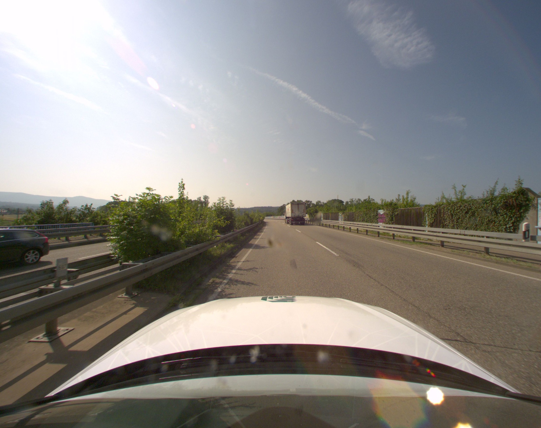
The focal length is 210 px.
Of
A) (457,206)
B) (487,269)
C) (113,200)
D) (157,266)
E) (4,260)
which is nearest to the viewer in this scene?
(157,266)

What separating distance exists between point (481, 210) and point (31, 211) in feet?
114

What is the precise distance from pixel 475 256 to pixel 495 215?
184 inches

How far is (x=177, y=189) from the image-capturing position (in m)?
6.82

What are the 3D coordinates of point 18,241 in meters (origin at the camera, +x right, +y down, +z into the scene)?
(-9.44, 1.01, 8.11)

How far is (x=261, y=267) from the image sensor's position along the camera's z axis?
6.56 metres

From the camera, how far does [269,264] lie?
22.7ft

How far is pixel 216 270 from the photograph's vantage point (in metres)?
6.23

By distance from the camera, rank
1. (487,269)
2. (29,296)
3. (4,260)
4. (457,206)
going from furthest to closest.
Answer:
(457,206), (4,260), (487,269), (29,296)

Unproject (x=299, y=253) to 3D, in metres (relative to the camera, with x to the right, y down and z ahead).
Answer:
(1.20, 1.63, 8.76)

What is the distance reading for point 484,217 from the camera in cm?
1007

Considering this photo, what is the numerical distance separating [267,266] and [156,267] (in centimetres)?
319

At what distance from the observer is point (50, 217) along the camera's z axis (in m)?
20.0

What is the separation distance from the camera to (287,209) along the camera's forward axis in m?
43.0

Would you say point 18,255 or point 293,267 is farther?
point 18,255

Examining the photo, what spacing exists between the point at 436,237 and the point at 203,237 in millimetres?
9960

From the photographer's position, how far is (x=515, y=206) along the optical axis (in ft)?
28.6

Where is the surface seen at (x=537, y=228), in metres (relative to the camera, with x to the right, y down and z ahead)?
(10.51, 0.56, 8.04)

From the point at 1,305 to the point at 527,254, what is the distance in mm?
12845

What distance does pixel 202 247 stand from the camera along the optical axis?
6.98 m

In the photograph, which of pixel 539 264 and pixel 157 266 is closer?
pixel 157 266

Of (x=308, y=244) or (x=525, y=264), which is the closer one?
(x=525, y=264)

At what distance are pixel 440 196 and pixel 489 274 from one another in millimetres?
10321
